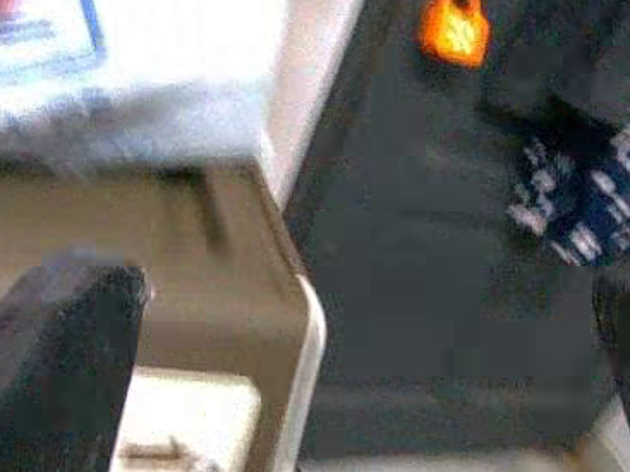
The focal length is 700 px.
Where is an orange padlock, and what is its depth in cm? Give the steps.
Location: (455, 31)
Opposite edges: (424, 10), (489, 26)
Apparent size = √((489 − 424)² + (26 − 10)²) = 67 px
Actual size ≈ 7.9 cm
Depth = focal length × actual size ÷ apparent size = 700 × 7.9 ÷ 67 = 82.5 cm
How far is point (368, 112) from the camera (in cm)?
82.0
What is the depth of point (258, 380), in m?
0.291
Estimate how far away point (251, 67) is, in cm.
35.8
